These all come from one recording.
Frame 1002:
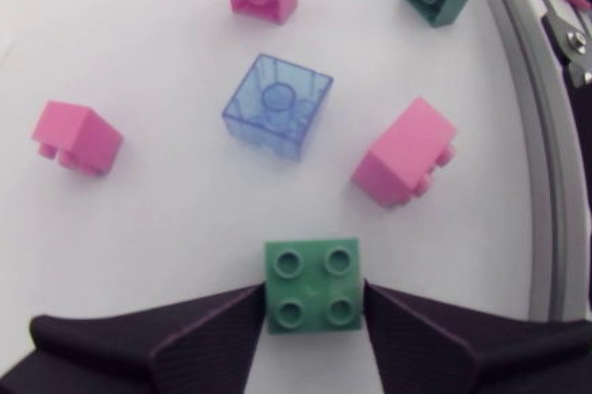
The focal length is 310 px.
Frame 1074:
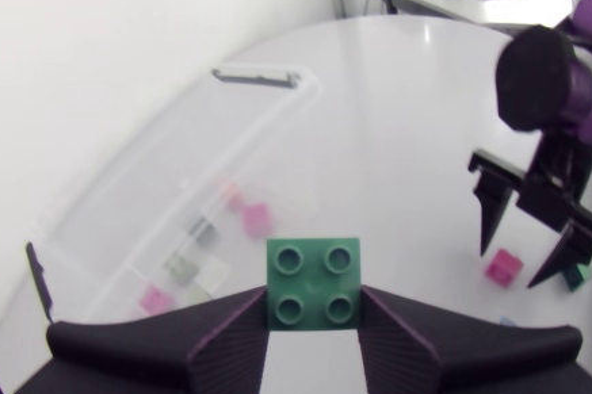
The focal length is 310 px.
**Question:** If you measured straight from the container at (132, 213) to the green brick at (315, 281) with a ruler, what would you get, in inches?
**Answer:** about 12 inches

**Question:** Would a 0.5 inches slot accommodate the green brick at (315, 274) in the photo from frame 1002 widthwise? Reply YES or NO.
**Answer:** NO

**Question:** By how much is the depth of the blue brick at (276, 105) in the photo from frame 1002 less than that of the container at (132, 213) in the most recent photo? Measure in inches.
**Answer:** 8 inches

